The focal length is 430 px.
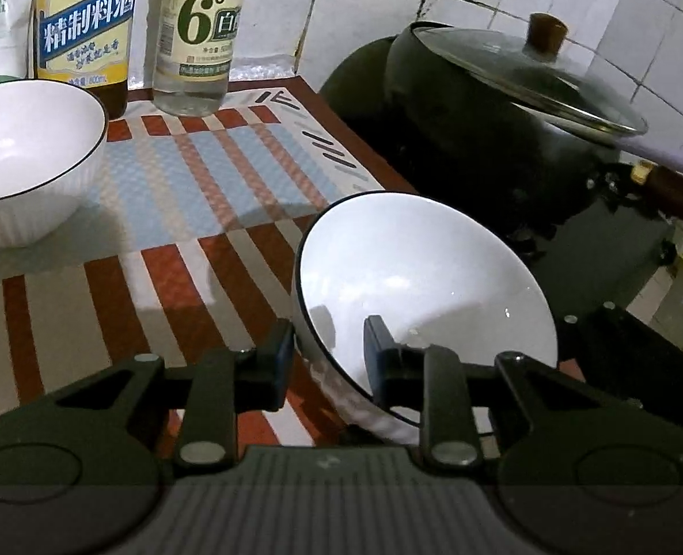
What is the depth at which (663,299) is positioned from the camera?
645mm

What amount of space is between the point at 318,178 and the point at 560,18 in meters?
0.62

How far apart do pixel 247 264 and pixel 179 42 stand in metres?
0.18

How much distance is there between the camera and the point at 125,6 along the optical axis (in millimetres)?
223

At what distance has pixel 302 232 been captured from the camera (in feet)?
0.86

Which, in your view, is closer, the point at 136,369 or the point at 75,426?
the point at 75,426

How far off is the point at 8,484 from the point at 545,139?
343mm

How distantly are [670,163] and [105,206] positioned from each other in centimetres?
40.8

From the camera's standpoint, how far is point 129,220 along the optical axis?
0.22m

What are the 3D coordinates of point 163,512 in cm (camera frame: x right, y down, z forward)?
(-2.4, 3.3, 4.9)

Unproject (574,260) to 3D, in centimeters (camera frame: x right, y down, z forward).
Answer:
(26.8, -1.3, 44.4)

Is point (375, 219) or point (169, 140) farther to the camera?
point (169, 140)

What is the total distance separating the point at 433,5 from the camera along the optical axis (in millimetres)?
438

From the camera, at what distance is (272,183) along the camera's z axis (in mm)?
286

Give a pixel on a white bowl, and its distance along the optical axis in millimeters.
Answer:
[425,276], 208 millimeters

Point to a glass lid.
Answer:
[523, 75]

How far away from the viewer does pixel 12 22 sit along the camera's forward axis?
191mm

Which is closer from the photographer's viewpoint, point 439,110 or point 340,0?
point 439,110

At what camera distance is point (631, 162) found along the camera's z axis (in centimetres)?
27.3
